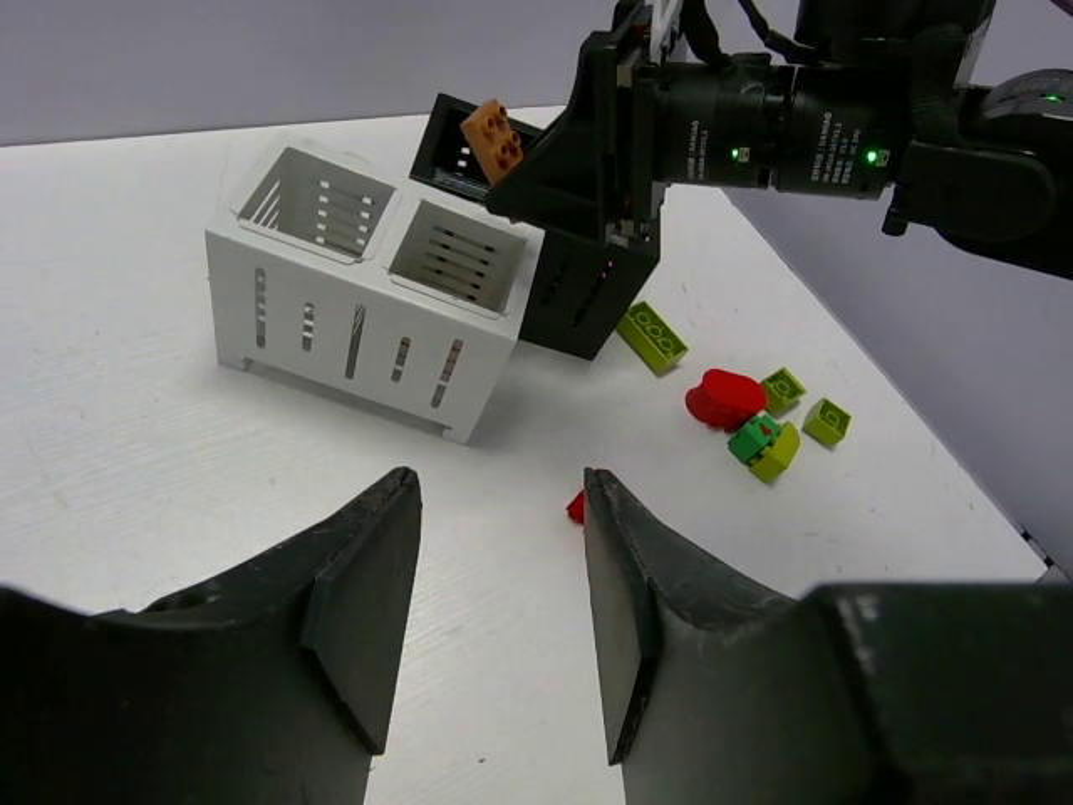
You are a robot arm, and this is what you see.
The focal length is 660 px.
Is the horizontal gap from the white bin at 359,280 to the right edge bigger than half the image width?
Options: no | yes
yes
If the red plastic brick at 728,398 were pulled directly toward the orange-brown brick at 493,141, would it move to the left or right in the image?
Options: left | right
left
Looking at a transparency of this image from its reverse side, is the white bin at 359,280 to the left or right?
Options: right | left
right
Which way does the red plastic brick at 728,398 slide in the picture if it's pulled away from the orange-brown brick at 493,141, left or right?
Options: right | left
right
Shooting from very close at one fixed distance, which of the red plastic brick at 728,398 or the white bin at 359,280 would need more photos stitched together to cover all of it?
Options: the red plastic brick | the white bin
the white bin
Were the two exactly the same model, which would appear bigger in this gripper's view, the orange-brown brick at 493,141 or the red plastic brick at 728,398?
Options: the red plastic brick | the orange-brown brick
the orange-brown brick
